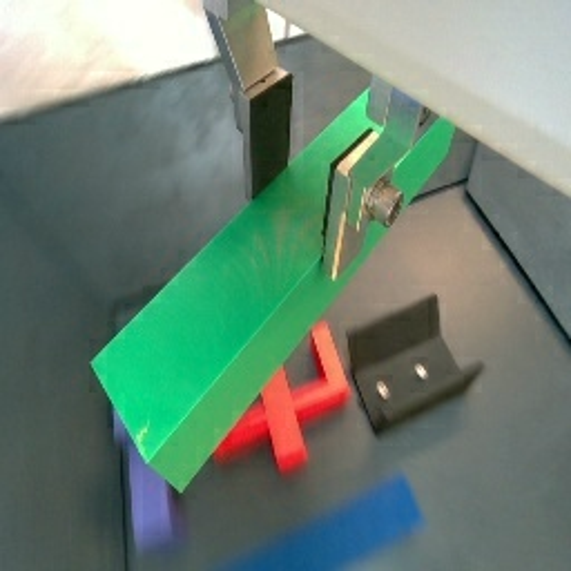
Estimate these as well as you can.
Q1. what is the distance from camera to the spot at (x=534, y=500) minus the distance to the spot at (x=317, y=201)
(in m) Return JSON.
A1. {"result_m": 0.189}

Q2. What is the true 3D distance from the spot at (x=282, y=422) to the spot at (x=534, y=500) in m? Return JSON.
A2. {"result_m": 0.264}

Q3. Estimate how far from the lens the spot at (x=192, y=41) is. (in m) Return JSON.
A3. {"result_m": 0.471}

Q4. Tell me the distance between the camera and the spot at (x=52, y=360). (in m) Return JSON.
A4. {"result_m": 0.375}

